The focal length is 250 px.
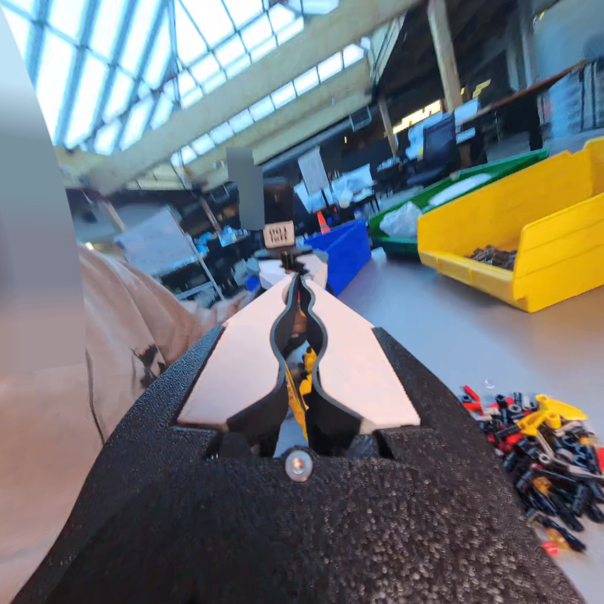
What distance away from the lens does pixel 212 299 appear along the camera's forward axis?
4.13 meters

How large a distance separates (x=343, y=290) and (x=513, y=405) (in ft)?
1.28

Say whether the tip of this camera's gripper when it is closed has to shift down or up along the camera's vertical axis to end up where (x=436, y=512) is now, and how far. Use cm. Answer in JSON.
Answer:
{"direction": "down", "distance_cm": 5.2}

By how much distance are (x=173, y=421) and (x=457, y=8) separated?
7.79m

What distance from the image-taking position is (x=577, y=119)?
4013 millimetres

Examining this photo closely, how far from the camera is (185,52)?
460.5 centimetres

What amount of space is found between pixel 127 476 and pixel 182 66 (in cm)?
662.7

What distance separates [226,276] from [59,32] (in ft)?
13.85

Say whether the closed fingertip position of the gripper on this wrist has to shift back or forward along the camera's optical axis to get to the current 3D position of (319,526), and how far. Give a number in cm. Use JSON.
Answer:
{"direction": "back", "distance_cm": 10.9}

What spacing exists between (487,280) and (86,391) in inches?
17.65

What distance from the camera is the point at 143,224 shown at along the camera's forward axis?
9.836ft

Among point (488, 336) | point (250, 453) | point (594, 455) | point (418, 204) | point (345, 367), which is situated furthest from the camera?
point (418, 204)

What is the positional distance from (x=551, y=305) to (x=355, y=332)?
30.3 centimetres

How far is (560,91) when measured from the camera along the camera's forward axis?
4115 millimetres

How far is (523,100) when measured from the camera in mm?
2500

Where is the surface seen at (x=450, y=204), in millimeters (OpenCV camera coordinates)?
(243, -158, 414)

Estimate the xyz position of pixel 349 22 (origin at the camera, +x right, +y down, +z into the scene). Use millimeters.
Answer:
(776, -4616, 4181)

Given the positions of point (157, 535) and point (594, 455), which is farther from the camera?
point (594, 455)

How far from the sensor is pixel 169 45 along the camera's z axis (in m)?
4.57

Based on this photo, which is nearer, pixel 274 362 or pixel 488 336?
pixel 274 362

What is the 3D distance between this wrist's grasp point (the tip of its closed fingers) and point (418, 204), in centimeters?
63.9

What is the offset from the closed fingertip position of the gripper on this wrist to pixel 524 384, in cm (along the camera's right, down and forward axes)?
(18.3, 8.2, 5.5)

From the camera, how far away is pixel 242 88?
457.6cm

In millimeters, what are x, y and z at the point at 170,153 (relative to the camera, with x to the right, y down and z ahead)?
(-2592, -2919, 4977)

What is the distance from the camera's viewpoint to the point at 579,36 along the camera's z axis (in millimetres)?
3532

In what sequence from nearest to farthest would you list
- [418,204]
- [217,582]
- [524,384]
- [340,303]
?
[217,582]
[340,303]
[524,384]
[418,204]

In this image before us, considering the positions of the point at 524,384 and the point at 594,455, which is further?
the point at 524,384
